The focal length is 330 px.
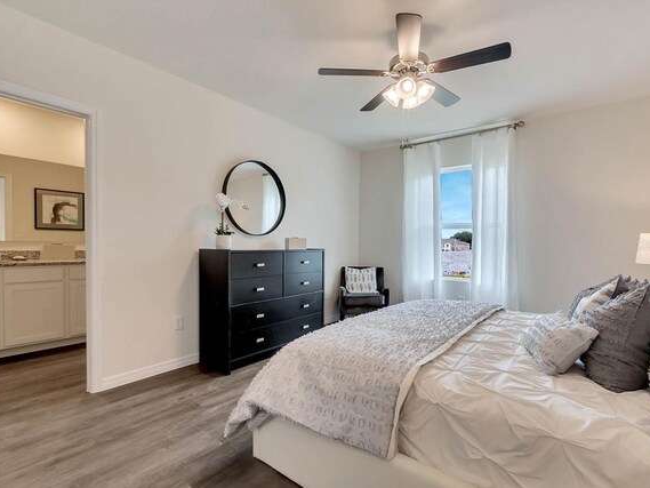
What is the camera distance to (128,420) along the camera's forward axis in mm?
2125

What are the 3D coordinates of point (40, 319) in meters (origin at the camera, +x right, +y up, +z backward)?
(-2.80, -0.74, -3.38)

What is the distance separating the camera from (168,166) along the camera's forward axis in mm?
2878

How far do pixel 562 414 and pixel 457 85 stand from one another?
2.69m

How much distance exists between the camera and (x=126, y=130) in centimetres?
264

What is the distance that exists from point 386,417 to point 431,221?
3360 millimetres

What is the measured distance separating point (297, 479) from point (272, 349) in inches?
67.5

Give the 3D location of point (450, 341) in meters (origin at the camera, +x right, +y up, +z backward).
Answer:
(0.62, -0.48, -1.62)

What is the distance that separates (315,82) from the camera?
2900mm

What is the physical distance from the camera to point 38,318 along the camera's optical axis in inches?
132

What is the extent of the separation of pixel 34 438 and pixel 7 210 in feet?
9.42

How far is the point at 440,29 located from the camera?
214 centimetres

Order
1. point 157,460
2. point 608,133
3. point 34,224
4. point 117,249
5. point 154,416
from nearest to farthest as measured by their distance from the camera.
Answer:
point 157,460, point 154,416, point 117,249, point 608,133, point 34,224

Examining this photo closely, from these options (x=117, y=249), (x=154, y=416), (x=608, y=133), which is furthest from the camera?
(x=608, y=133)

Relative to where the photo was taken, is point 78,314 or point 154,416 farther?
point 78,314

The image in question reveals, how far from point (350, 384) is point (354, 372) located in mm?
52

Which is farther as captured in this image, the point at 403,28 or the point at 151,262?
the point at 151,262

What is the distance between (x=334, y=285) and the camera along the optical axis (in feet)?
15.3

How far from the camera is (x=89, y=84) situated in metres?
2.46

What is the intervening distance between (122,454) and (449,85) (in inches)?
136

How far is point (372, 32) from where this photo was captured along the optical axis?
2.19 meters

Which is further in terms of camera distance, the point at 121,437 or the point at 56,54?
the point at 56,54

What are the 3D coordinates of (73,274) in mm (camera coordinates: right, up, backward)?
(-2641, -325, -3601)
